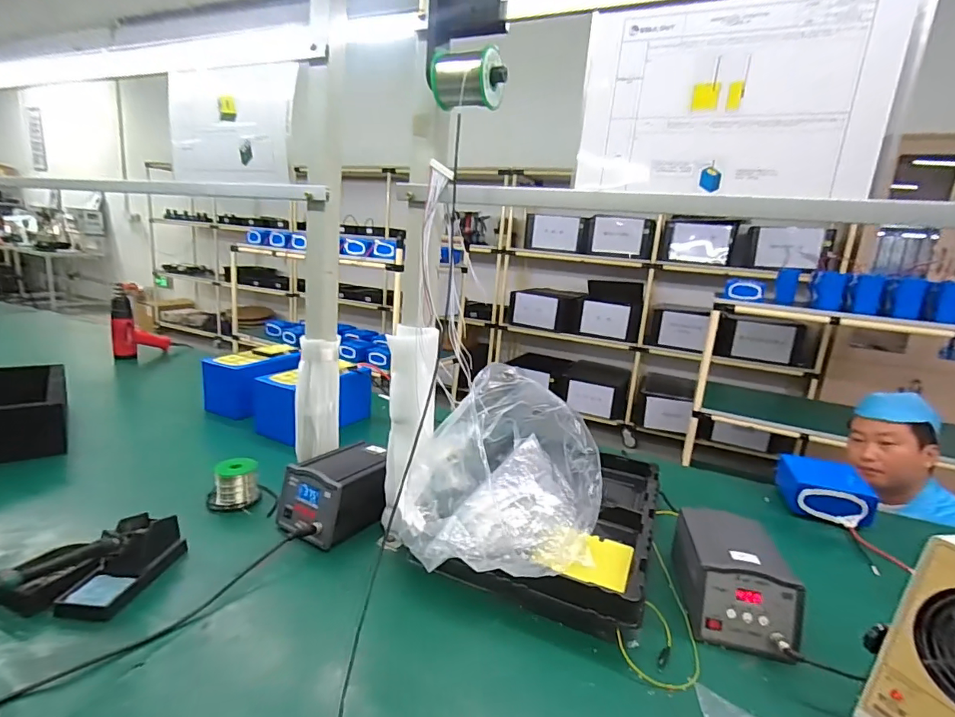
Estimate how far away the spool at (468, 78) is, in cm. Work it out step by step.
Edge pixels: (428, 78), (508, 78)
True size ≈ 9.9 cm
Apparent size = 508 − 428 = 80 px
Focal length ≈ 460 px
Distance from the camera = focal length × true size ÷ apparent size = 460 × 9.9 ÷ 80 = 56.9 cm
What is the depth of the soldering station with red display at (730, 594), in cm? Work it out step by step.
Edge pixels: (738, 514), (739, 651)
True size ≈ 20.2 cm
Apparent size = √((739 − 738)² + (651 − 514)²) = 137 px
Distance from the camera = focal length × true size ÷ apparent size = 460 × 20.2 ÷ 137 = 67.8 cm
